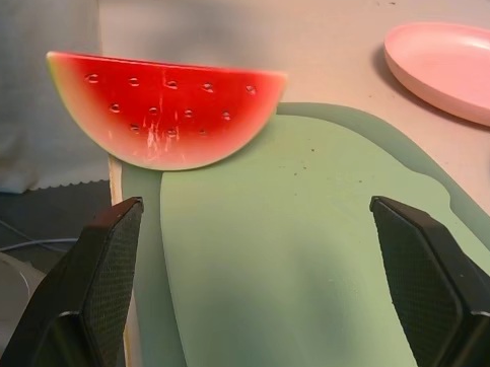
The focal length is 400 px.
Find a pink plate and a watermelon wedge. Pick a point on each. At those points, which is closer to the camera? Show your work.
Pink plate: pixel (489, 78), depth ≈ 38.4 cm
Watermelon wedge: pixel (162, 117), depth ≈ 25.2 cm
Compare the depths: 25.2 < 38.4
Closer: watermelon wedge
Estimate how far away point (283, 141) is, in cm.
30.1
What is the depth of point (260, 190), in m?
0.262
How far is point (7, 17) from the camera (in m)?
0.949
